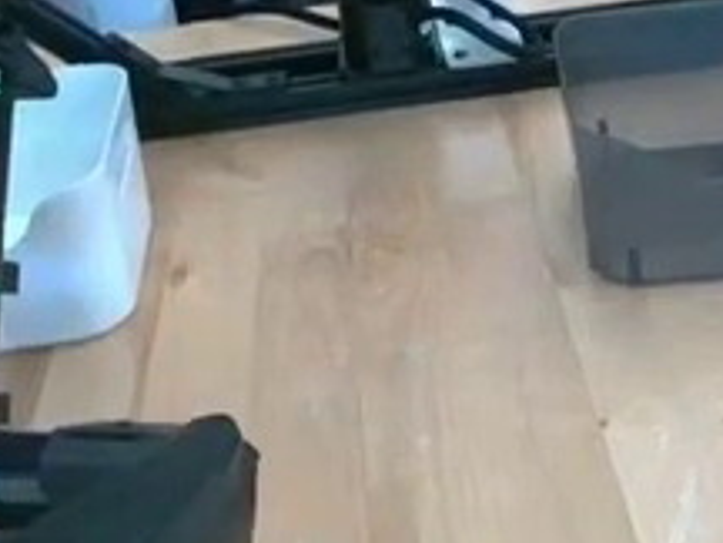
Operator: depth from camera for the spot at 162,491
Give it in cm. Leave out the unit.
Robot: 8.8
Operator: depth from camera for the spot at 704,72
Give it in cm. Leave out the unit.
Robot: 56.8
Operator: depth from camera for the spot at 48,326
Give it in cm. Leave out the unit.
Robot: 51.2
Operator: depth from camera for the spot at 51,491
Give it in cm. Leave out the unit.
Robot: 29.8
